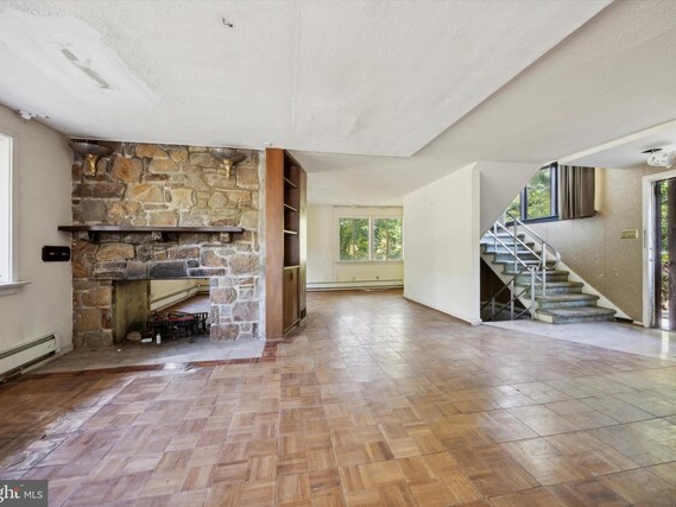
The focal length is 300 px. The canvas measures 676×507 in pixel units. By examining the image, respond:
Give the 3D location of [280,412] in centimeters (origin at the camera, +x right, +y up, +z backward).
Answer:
(-39, -110, -207)

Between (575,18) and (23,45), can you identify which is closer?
(575,18)

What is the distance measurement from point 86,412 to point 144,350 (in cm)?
140

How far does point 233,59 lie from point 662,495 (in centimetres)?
326

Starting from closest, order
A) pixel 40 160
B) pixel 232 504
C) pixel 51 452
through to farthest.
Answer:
pixel 232 504 → pixel 51 452 → pixel 40 160

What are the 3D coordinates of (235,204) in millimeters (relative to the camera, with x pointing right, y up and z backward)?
(-1281, 615, -3787)

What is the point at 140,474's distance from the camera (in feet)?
4.99

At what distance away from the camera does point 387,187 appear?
6.02 metres

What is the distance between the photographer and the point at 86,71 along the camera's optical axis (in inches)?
83.9

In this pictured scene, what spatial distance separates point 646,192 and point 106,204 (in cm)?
725

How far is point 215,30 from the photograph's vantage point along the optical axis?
5.57 ft

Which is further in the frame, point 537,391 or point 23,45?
point 537,391

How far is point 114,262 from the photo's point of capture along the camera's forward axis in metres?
3.59

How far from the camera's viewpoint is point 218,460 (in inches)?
63.4

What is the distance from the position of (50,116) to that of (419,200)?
563 cm

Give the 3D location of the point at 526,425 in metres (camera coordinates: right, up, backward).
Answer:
(1.21, -1.10, -1.87)

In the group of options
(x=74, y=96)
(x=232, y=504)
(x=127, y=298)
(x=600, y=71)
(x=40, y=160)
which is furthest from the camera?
(x=127, y=298)

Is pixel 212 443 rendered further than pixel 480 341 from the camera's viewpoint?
No

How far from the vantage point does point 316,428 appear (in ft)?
6.18

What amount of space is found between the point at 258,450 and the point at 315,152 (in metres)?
3.25

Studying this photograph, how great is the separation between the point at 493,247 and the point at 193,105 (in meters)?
5.77

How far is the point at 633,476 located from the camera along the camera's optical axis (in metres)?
1.42

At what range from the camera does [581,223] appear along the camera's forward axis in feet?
17.1
